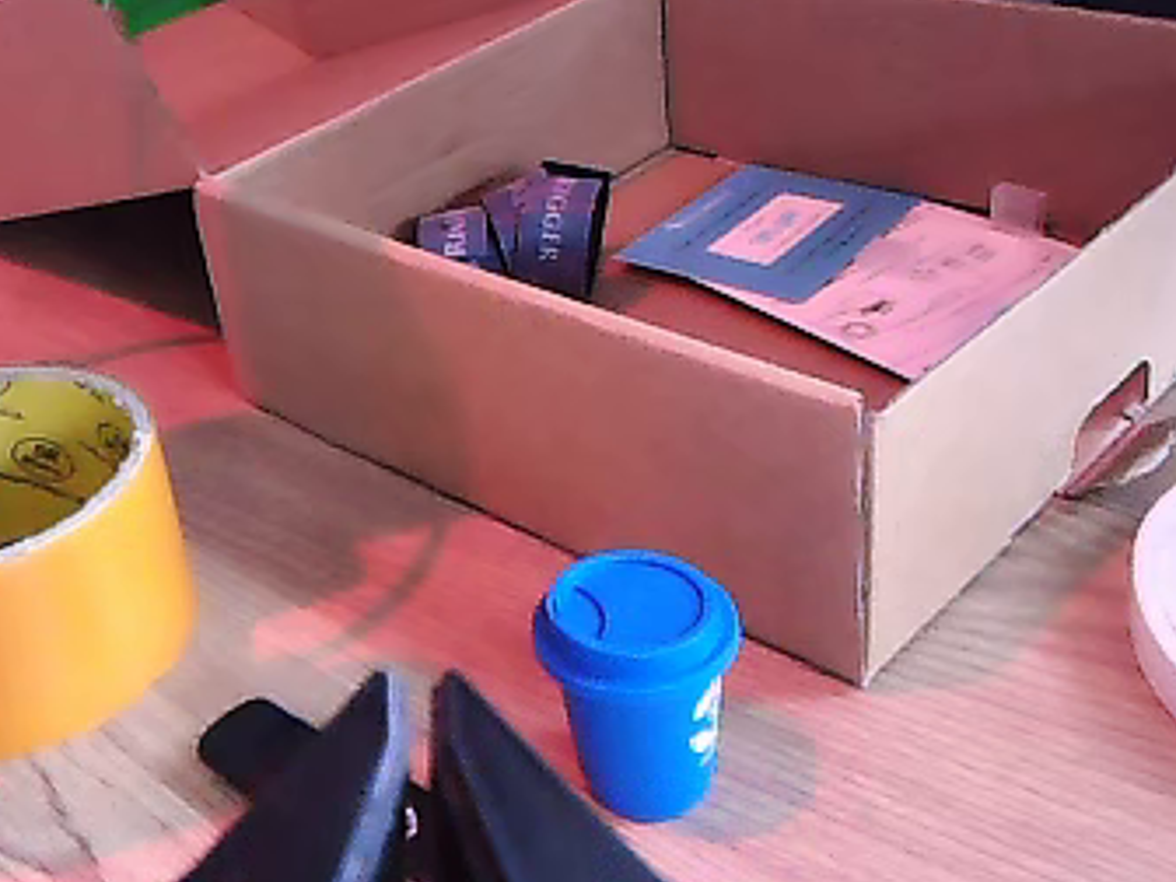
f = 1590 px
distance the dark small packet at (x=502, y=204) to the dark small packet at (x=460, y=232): 1.5 cm
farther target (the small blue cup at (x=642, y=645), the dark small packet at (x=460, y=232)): The dark small packet
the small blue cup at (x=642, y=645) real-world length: 4.7 cm
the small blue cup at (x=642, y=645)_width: 3.3 cm
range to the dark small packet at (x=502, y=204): 46.0 cm
